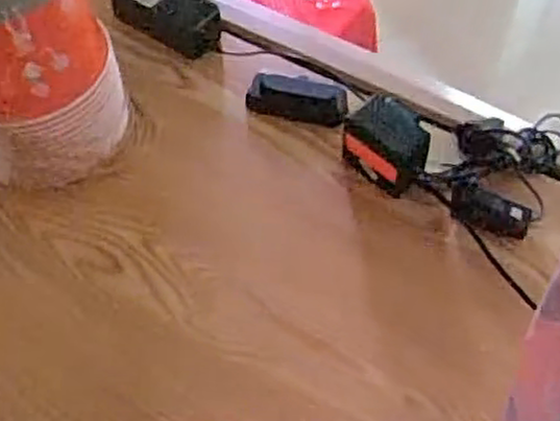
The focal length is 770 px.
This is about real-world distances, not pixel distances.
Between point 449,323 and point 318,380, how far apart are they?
13.4cm

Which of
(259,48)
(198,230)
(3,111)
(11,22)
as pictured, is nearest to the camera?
(11,22)

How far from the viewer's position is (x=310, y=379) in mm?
681

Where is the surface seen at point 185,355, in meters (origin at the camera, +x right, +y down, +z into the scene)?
(-0.082, 0.126, 0.685)

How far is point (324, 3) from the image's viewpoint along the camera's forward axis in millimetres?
1167

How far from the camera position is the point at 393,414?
2.178 ft

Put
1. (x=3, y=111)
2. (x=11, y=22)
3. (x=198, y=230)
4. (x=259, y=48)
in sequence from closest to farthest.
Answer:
1. (x=11, y=22)
2. (x=3, y=111)
3. (x=198, y=230)
4. (x=259, y=48)

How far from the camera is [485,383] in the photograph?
675 mm

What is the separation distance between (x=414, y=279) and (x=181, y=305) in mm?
219

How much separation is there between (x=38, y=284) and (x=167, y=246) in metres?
0.12

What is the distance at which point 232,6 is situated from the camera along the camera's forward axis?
2.947 ft

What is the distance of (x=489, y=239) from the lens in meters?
0.75

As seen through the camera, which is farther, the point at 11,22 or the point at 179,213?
the point at 179,213

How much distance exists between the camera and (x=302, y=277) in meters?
0.73

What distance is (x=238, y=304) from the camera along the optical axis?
0.72 meters

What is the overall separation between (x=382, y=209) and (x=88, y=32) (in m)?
0.33

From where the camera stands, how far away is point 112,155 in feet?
2.53

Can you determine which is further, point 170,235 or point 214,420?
point 170,235

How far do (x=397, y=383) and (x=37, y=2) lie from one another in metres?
0.44

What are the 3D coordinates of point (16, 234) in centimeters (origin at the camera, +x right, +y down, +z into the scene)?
(-24.7, 2.2, 74.1)

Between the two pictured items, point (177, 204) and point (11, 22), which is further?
point (177, 204)

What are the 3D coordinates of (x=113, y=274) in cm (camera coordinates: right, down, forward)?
(-15.4, 5.8, 72.9)

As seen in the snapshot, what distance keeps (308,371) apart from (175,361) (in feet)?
0.38
